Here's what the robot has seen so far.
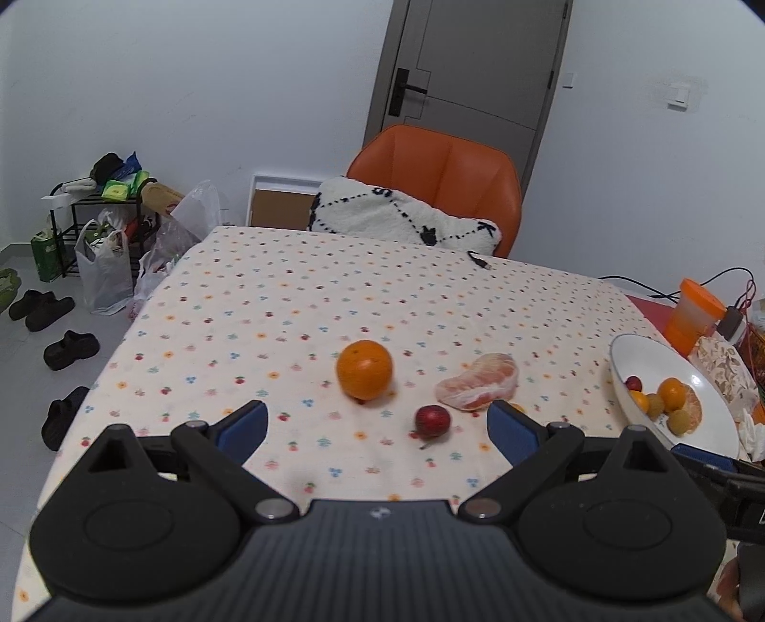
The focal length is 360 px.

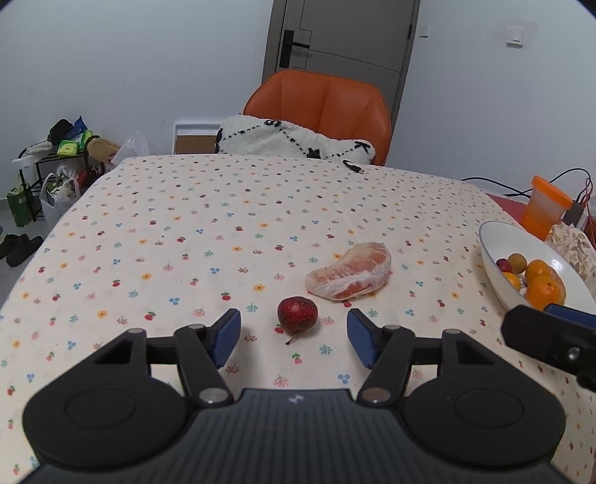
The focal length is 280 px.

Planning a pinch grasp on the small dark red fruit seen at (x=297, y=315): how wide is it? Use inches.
1 inch
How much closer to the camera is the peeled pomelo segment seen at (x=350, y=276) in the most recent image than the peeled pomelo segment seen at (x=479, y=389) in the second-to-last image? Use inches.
2 inches
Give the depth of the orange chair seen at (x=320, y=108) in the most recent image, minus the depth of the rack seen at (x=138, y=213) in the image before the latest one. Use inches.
-18 inches
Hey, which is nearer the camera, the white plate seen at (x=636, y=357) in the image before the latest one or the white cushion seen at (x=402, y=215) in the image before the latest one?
The white plate
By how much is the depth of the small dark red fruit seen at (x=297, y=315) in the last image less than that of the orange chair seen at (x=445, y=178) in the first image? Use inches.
29 inches
